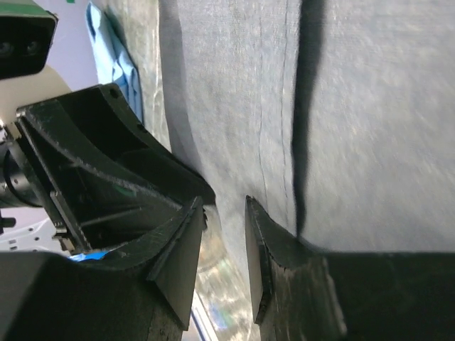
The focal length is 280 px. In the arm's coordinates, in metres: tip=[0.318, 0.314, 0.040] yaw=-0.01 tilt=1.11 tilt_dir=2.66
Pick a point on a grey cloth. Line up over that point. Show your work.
Grey cloth: at (372, 145)
Where the gripper would land: (249, 196)
Gap right in the image ~ 0.062 m
Gap up in the image ~ 0.051 m
Image right, in the arm's axes = (cos(yaw), sin(yaw)) = (cos(-0.01), sin(-0.01)) = (1.000, -0.010)
Image up, in the arm's axes = (-sin(yaw), cos(yaw)) = (0.010, 1.000)
Move = gap right * image right + gap up * image up = 0.062 * (1.000, -0.010) + 0.051 * (0.010, 1.000) = (0.063, 0.050) m
Target = tip + move = (0.318, 0.314) + (0.063, 0.050) = (0.381, 0.364) m
Distance to move = sqrt(0.063**2 + 0.050**2) = 0.080 m
Already lined up (within 0.02 m)? 0.080 >= 0.02, so no
